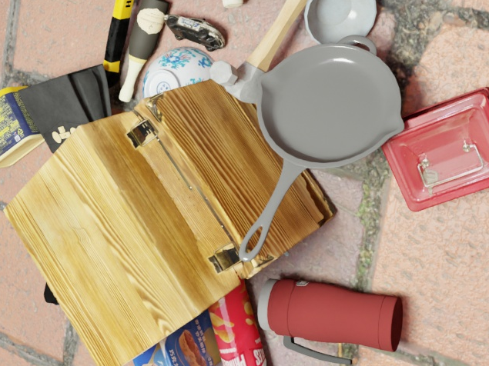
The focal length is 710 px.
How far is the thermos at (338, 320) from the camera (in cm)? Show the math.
Edges: (257, 307), (401, 335)
Real span across the line of sight ≈ 21.4 cm
Span in the image = √((401 - 257)² + (335 - 307)²) = 147 px
Depth = focal length · real span / span in the image = 710 · 21.4 / 147 = 103.4 cm
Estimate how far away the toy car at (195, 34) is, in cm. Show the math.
Edges: (165, 20), (225, 42)
Real span across the line of sight ≈ 10.4 cm
Span in the image = √((225 - 165)² + (42 - 20)²) = 64 px
Depth = focal length · real span / span in the image = 710 · 10.4 / 64 = 115.4 cm
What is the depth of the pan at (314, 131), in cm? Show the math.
Edges: (240, 248), (400, 109)
Real span across the line of sight ≈ 28.2 cm
Span in the image = √((400 - 240)² + (248 - 109)²) = 212 px
Depth = focal length · real span / span in the image = 710 · 28.2 / 212 = 94.4 cm
